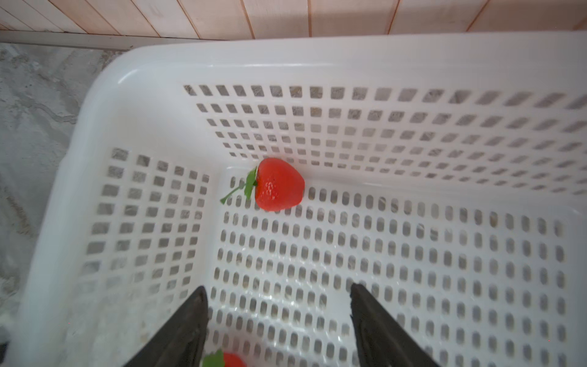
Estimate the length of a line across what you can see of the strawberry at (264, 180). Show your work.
True size ~ 3.7 cm
Edge pixels: (260, 207), (268, 158)
Size in the image = sqrt((268 - 260)**2 + (207 - 158)**2) = 50 px
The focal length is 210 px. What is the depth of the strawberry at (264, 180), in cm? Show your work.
Distance from the camera = focal length * true size / size in the image = 210 * 3.7 / 50 = 15.5 cm
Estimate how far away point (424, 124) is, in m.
0.108
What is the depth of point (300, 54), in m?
0.089
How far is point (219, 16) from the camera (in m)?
0.221
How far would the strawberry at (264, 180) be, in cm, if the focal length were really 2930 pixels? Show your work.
Distance from the camera = focal length * true size / size in the image = 2930 * 3.7 / 50 = 216.8 cm
